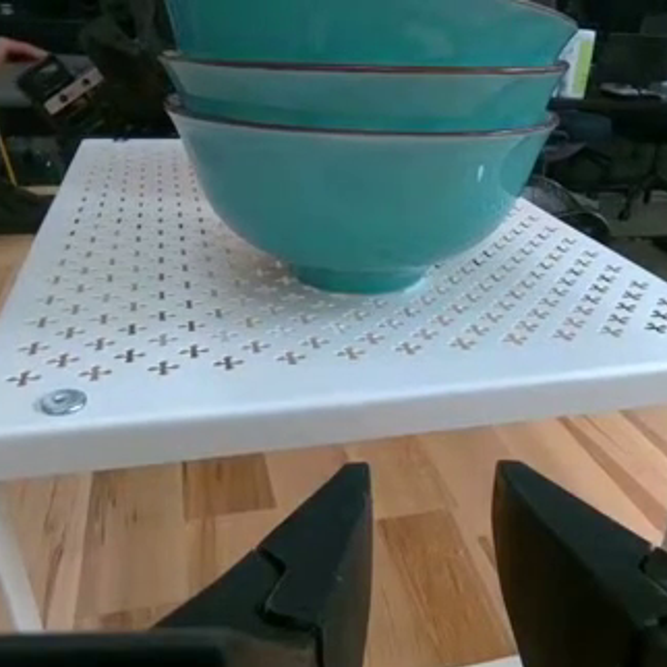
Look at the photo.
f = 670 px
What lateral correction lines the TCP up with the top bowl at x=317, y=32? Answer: Left 2.4 centimetres.
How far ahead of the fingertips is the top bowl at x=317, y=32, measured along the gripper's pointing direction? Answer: 7.5 centimetres.
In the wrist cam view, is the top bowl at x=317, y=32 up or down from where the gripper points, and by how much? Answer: Up 7.6 centimetres.
